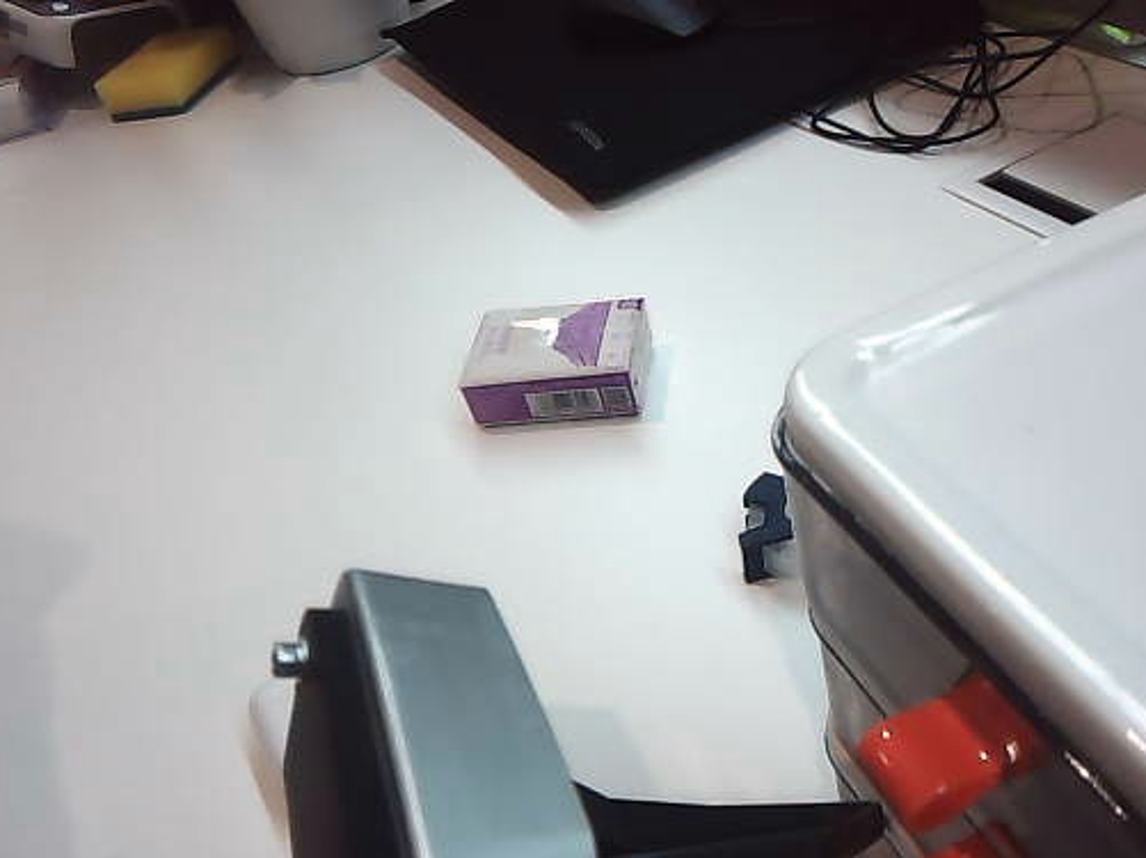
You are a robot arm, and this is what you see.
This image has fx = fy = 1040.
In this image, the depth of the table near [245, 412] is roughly 51.0 centimeters.
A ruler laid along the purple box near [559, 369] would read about 8.1 centimeters.
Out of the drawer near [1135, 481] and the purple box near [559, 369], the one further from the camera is the purple box.
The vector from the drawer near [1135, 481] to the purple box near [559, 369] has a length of 30.9 centimeters.
